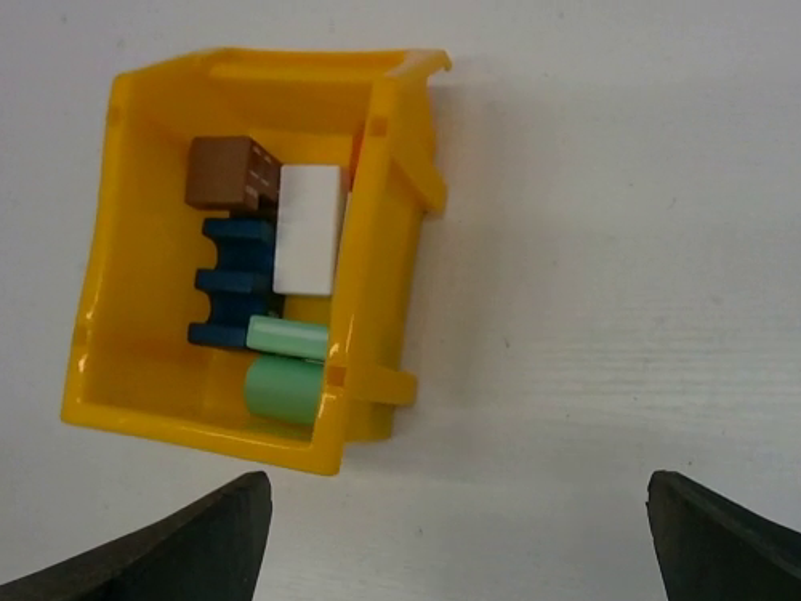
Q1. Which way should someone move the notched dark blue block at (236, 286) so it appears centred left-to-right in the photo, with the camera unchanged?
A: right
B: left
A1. A

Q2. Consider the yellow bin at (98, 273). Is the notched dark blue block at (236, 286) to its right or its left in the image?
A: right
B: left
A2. A

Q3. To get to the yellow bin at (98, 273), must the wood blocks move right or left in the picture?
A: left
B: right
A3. A

